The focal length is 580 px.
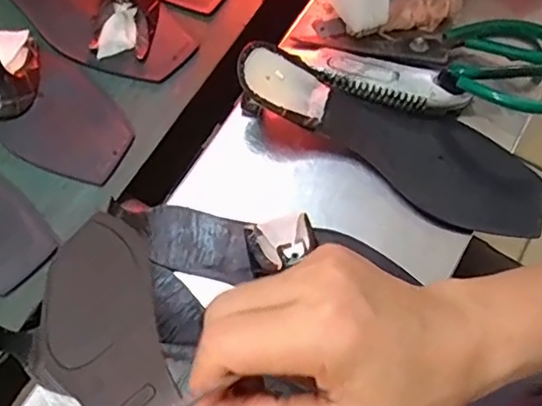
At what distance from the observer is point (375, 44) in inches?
17.54

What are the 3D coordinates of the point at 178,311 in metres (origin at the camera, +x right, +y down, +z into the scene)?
(-0.060, 0.070, 0.382)

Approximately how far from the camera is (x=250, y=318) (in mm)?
217

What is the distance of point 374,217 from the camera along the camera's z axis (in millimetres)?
415

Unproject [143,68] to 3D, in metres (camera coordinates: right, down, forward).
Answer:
(-0.102, -0.107, 0.469)

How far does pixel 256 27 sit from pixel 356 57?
0.307m

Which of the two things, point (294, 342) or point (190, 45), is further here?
point (190, 45)

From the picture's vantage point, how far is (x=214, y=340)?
218 millimetres

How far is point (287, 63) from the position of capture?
1.354ft

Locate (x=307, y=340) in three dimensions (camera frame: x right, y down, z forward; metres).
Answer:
(0.013, 0.049, 0.208)

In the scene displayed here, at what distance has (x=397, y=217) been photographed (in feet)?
1.367

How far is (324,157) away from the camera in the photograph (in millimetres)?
432

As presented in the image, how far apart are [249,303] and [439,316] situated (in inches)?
3.21

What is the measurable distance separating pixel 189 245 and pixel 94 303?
0.337ft

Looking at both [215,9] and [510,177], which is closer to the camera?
[510,177]

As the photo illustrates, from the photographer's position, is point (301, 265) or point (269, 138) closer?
point (301, 265)

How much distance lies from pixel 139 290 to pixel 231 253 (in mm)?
120

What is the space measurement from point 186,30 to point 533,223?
30.9cm

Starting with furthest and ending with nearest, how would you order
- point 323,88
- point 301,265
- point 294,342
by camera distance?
1. point 323,88
2. point 301,265
3. point 294,342

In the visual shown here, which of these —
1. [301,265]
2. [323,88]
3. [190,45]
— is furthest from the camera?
[190,45]

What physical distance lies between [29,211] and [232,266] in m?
0.158

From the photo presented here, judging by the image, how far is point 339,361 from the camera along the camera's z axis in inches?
8.18

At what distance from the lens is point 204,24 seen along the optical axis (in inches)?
19.00
